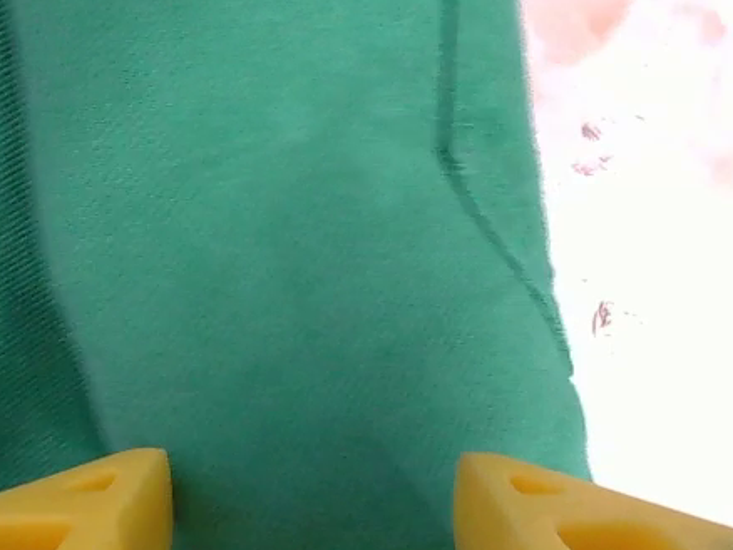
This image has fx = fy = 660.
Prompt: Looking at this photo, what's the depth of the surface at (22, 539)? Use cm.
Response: About 7.0 centimeters

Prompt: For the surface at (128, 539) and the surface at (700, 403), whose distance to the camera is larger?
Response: The surface at (700, 403)

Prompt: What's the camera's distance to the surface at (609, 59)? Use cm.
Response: About 19.3 centimeters

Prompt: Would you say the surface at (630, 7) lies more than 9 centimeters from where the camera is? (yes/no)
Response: Yes

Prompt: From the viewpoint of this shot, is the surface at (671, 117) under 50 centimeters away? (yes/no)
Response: Yes

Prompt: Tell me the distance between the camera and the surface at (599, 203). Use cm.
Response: About 19.4 centimeters

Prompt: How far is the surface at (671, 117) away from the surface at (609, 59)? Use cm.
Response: About 2.5 centimeters

